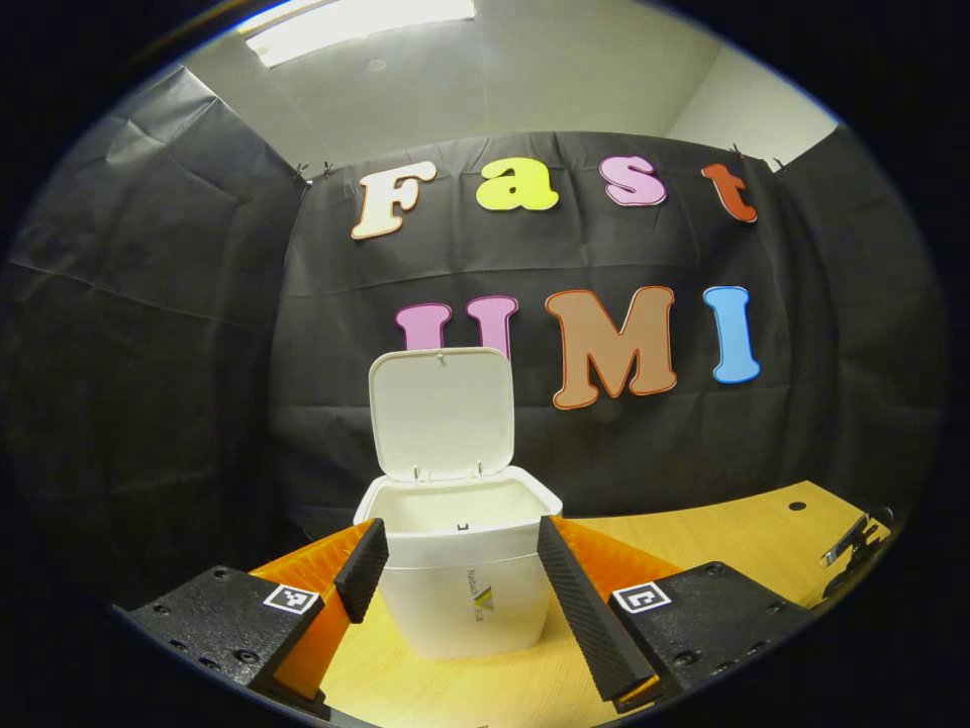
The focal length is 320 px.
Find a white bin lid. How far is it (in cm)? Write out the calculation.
Location: (442, 405)
Opposite edges: (372, 419), (514, 409)
Apparent span = √((514 - 372)² + (419 - 409)²) = 142 px
Actual span ≈ 18.8 cm
Distance = focal length × actual span / apparent span = 320 × 18.8 / 142 = 42.4 cm
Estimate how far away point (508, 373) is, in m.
0.418
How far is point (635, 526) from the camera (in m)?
0.549
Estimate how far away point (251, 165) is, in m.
0.570
